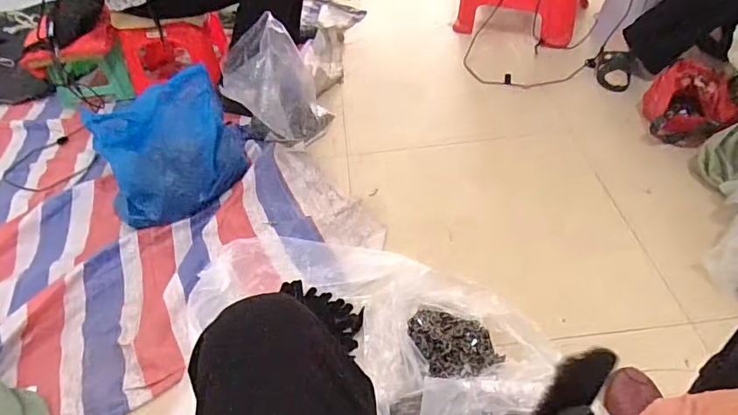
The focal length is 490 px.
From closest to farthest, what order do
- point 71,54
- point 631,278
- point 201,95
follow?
1. point 631,278
2. point 201,95
3. point 71,54

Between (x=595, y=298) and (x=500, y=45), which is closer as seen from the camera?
(x=595, y=298)

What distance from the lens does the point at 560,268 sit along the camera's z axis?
1.104 meters

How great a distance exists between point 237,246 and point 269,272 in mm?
93

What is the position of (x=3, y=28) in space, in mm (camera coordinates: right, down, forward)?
(-1406, -688, 1891)

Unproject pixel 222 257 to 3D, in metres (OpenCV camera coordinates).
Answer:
(-0.312, 0.107, 1.046)

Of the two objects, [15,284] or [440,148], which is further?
[440,148]

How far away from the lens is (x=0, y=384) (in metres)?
0.917

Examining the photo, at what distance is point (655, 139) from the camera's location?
4.133ft

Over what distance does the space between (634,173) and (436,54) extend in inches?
31.51

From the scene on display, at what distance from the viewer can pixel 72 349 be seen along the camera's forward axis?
990 millimetres

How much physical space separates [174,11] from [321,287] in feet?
3.183

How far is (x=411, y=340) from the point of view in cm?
85.8

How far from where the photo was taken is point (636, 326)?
3.165ft

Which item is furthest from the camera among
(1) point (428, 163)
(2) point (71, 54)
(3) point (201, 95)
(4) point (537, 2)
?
(4) point (537, 2)

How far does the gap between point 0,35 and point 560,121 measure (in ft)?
6.721

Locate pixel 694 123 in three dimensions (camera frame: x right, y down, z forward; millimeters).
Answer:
(835, -214, 1259)

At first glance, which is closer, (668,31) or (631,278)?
(631,278)

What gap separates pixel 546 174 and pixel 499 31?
2.484ft

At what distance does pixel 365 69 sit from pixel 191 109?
70.6 cm

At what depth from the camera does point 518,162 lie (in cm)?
127.8

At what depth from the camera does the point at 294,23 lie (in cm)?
160.6

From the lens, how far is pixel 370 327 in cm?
85.2
